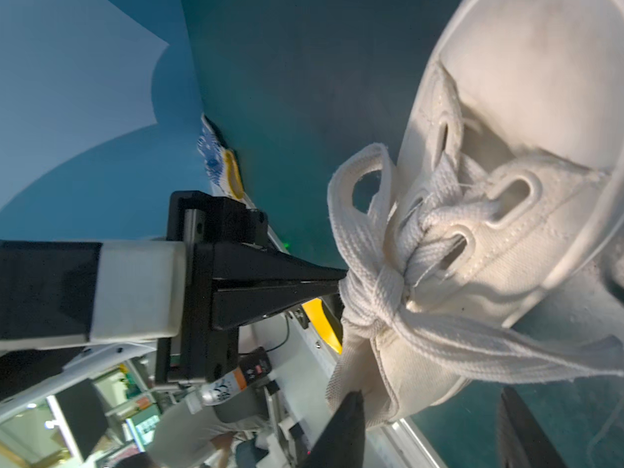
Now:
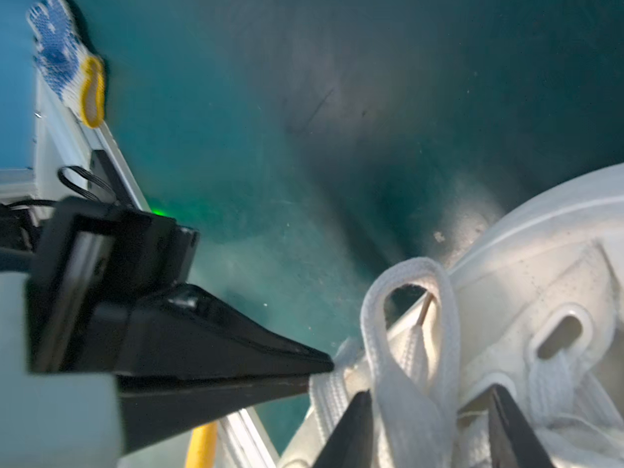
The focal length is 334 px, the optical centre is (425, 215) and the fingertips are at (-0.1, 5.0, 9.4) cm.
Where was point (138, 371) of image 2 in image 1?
[225, 275]
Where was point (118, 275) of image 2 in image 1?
[213, 233]
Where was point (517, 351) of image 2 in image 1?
[430, 171]
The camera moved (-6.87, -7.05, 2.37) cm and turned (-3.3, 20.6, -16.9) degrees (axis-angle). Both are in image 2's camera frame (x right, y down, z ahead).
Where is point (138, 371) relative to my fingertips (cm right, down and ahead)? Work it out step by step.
Match in image 1: (225, 275)
Lens distortion: small
Without the rotation = (225, 275) rotated by (3.3, -20.6, 16.9) degrees = (-3, 169)
Disparity in y = 169 - 371 = -202 px
Pixels from centre = 169 - 215 = -46 px
Depth = (focal length * move down - pixels from centre * move ahead) / disparity = (334 * (-7.05) - (-46) * 2.37) / (-202) = (-2354.7 - (-109.02)) / (-202) = -2245.68 / (-202) = 11.1 cm
Right of the camera ≈ -9.5 cm
Down from the camera ≈ 4.9 cm
Offset = (right, down, depth) - fingertips = (-9.5, 4.9, 11.1) - (-0.1, 5.0, 9.4) = (-9.4, -0.1, 1.7) cm
If I closed now, would that point be between the fingertips? no
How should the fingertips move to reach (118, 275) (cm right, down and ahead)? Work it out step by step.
Match in image 1: (213, 233)
Lens distortion: small
Without the rotation = (213, 233) rotated by (3.3, -20.6, 16.9) degrees = (-9, 107)
Disparity in y = 107 - 275 = -168 px
Pixels from centre = 107 - 215 = -108 px
Depth = (focal length * move down - pixels from centre * move ahead) / disparity = (334 * (-7.05) - (-108) * 2.37) / (-168) = (-2354.7 - (-255.96)) / (-168) = -2098.74 / (-168) = 12.5 cm
Right of the camera = (x - centre x) * depth / focal length = (118 - 425) * 12.5 / 334 = -11.5 cm
Down from the camera = (y - centre y) * depth / focal length = (275 - 215) * 12.5 / 334 = 2.2 cm
Offset = (right, down, depth) - fingertips = (-11.5, 2.2, 12.5) - (-0.1, 5.0, 9.4) = (-11.4, -2.8, 3.1) cm
If I closed now, would that point be between the fingertips? no
